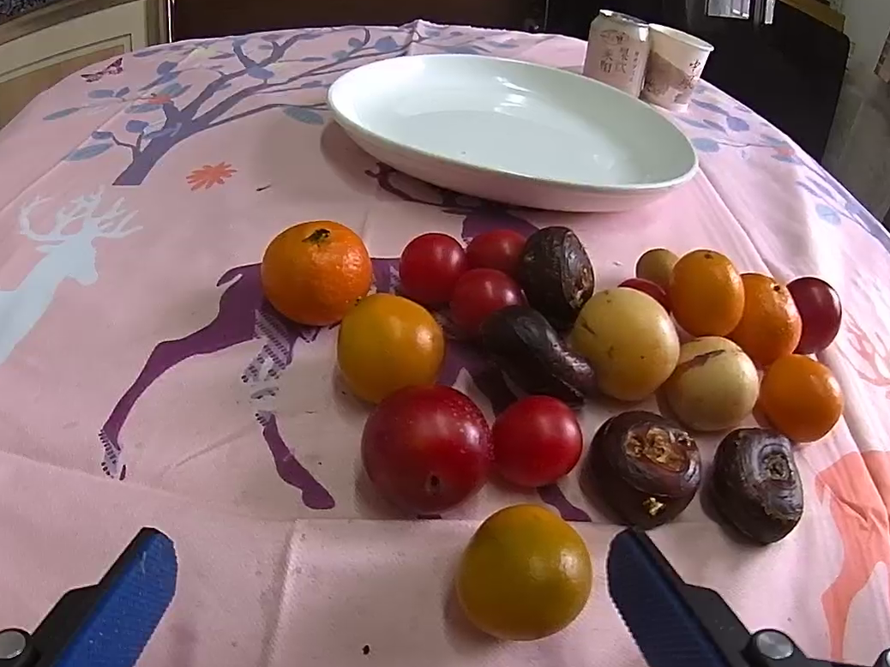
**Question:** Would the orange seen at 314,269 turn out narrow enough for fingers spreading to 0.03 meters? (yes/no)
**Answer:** no

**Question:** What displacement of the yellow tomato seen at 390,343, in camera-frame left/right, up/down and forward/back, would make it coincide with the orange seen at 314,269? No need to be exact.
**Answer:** left by 0.03 meters; up by 0.03 meters; forward by 0.02 meters

